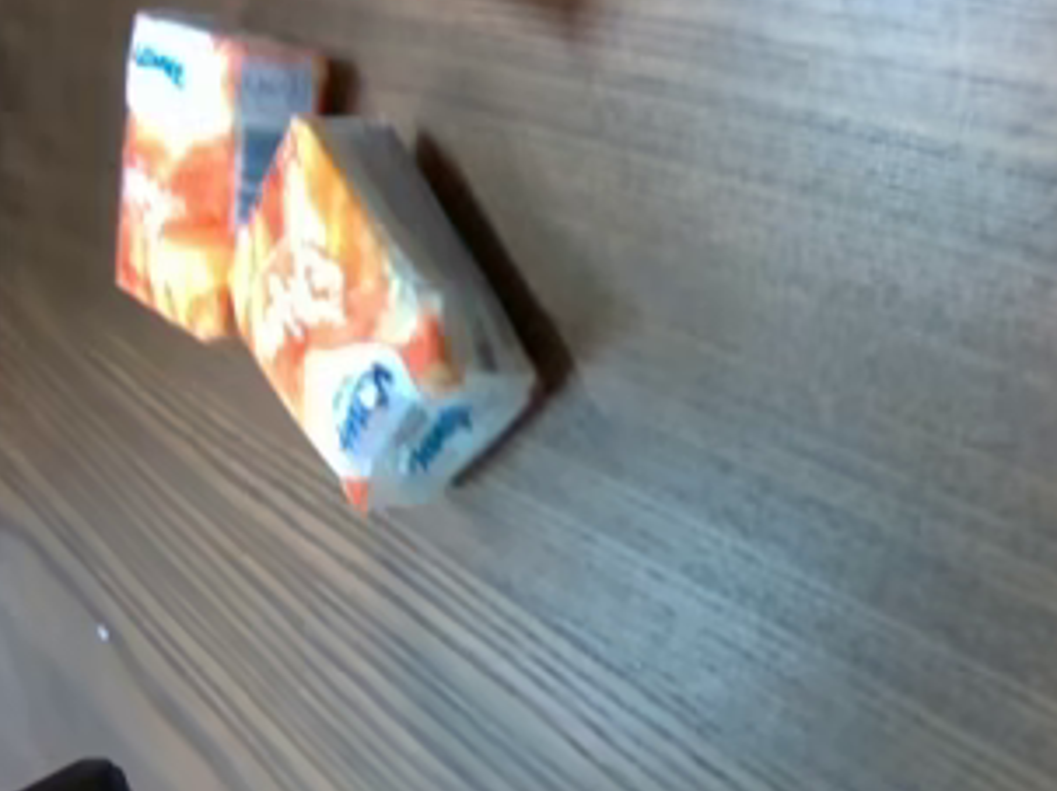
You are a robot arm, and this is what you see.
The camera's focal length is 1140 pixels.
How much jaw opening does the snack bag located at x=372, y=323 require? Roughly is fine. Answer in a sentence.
The snack bag located at x=372, y=323 has a width of 2 inches.
